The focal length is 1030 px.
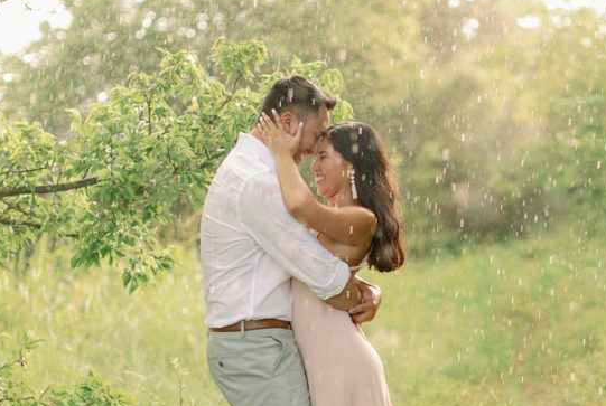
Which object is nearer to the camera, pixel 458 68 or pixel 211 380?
pixel 211 380

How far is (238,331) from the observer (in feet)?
14.1

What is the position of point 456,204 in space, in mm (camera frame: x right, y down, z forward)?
(2762, 18, 18353)

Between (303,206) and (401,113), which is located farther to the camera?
(401,113)

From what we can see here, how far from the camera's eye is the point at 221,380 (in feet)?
14.4

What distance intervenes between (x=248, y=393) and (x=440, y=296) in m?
8.97

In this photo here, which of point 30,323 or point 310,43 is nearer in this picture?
point 30,323

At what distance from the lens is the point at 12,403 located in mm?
4733

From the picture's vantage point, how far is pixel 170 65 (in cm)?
521

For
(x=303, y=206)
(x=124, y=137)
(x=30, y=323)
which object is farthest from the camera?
(x=30, y=323)

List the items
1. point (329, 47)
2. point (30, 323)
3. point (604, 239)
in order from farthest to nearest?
point (329, 47), point (604, 239), point (30, 323)

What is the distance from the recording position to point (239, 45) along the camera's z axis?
530cm

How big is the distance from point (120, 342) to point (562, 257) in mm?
7030

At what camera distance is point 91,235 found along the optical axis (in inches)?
206

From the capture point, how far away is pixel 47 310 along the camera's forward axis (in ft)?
34.2

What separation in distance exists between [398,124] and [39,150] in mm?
13629

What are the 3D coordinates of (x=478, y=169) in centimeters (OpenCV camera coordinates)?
(322, -62, 1862)

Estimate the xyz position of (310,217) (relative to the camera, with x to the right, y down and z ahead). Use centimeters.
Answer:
(3, 6, 428)

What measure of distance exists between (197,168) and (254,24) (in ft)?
35.6

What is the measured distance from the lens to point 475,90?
18715 millimetres

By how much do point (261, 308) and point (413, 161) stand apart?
14.6 m

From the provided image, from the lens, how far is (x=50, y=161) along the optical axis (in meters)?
5.21

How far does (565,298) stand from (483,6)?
9.70 m
